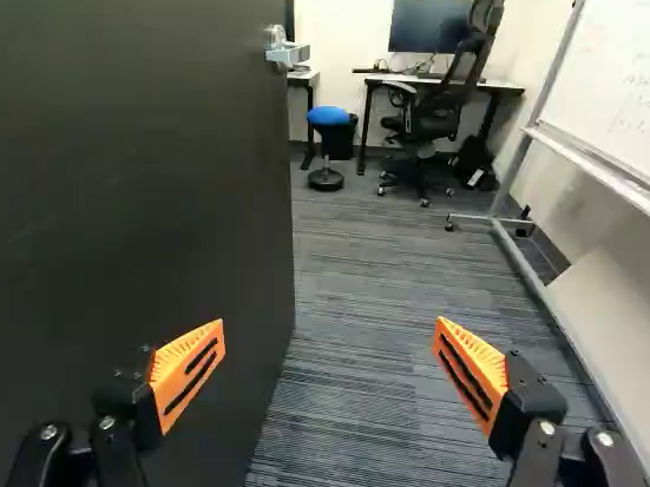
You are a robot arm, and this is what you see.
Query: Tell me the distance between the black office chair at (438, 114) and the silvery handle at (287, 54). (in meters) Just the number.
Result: 1.82
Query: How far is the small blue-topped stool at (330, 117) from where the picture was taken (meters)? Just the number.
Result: 2.11
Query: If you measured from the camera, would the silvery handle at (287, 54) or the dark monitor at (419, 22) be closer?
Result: silvery handle
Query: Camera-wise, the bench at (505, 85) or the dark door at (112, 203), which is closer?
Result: dark door
